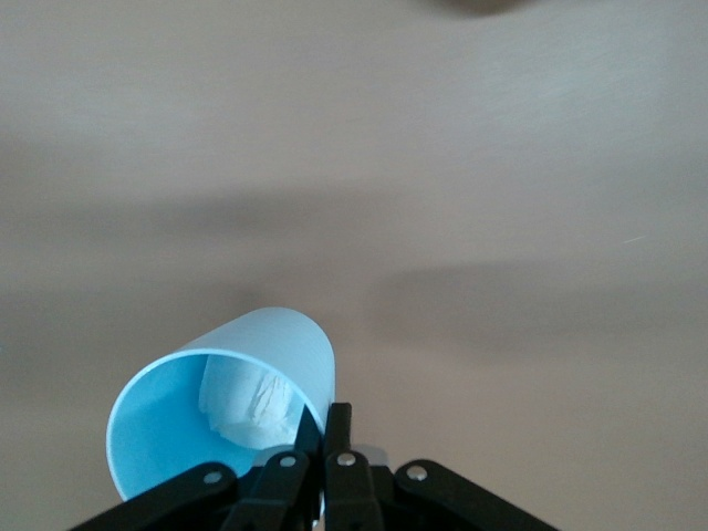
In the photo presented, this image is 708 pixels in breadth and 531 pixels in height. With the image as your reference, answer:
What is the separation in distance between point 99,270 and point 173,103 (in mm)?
141

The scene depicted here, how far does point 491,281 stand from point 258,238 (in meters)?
0.17

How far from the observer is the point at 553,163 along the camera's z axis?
0.28m

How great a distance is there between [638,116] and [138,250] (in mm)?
356

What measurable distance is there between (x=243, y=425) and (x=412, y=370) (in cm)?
15.0

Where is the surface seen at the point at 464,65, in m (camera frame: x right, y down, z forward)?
(0.068, -0.127, 0.269)

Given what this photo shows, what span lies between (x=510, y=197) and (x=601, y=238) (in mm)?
69

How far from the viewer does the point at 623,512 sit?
345mm

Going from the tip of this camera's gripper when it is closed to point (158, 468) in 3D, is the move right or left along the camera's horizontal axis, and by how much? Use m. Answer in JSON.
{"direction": "left", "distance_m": 0.067}

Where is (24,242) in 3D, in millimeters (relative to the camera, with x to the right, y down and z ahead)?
(-254, -19, 325)

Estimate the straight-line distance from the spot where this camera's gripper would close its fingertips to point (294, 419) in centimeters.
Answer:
6.5

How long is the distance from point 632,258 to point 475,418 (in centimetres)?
16.3

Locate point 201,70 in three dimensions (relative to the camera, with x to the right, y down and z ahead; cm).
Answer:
(-10.3, -13.2, 28.4)

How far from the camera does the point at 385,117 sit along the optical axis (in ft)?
0.92

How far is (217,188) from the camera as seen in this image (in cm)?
30.3

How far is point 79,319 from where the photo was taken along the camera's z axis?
1.112 ft

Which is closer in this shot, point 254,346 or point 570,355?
point 254,346

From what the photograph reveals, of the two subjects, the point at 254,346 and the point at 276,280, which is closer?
the point at 254,346

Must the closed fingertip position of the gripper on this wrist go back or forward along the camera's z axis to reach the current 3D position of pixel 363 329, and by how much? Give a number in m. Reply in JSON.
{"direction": "forward", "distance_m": 0.159}

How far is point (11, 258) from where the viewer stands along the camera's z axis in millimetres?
329

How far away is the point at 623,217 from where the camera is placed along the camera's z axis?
0.934 ft

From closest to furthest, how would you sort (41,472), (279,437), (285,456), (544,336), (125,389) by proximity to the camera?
(285,456) < (125,389) < (279,437) < (544,336) < (41,472)

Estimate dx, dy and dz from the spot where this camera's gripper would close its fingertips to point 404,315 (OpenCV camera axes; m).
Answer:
(0.046, -0.024, 0.153)

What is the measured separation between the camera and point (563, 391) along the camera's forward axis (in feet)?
1.05

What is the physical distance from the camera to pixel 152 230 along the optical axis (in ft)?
1.04

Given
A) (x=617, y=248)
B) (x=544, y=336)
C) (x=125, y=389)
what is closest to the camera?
(x=125, y=389)
